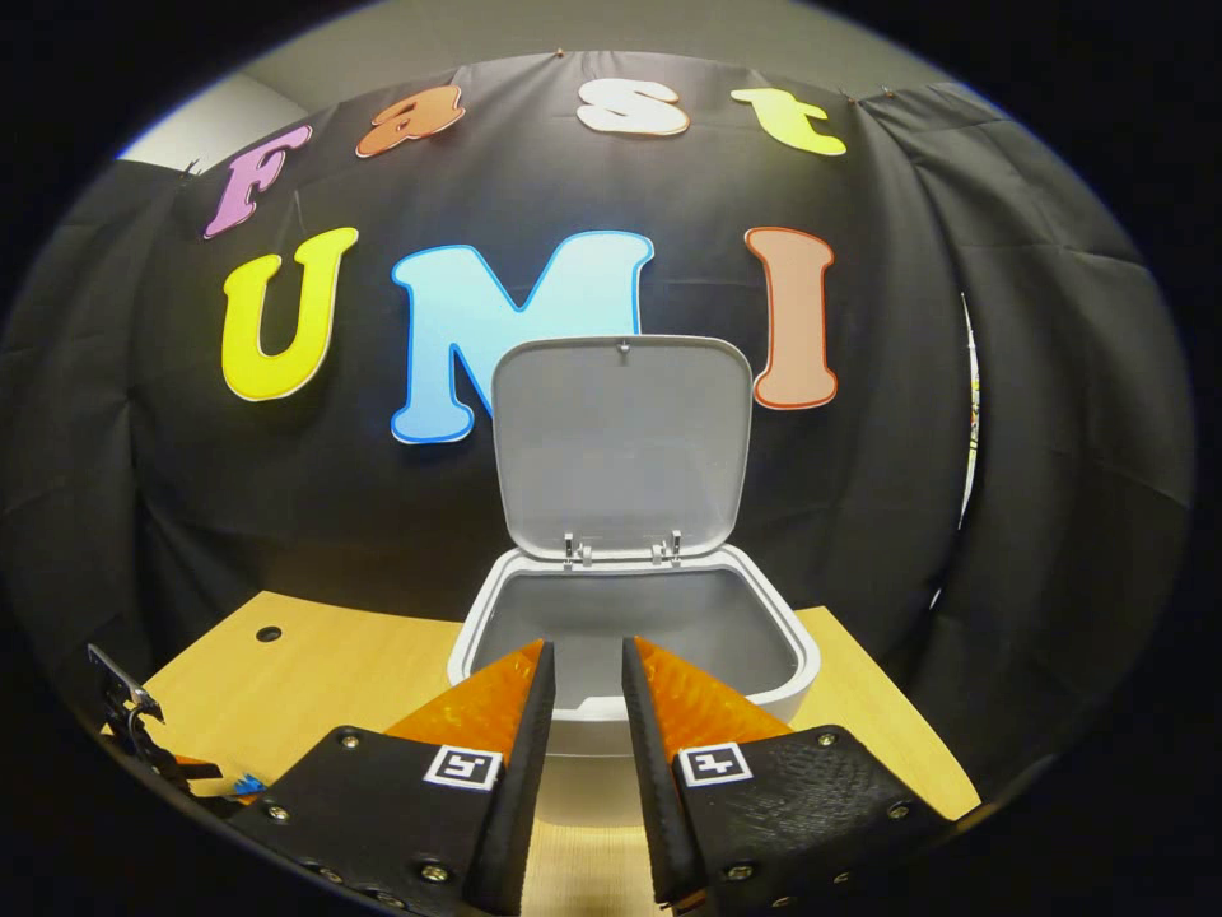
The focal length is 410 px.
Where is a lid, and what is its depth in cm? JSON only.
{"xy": [619, 409], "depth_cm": 28.3}
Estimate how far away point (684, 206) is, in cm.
43.7
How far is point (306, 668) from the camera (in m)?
0.45
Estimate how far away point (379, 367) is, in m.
0.49
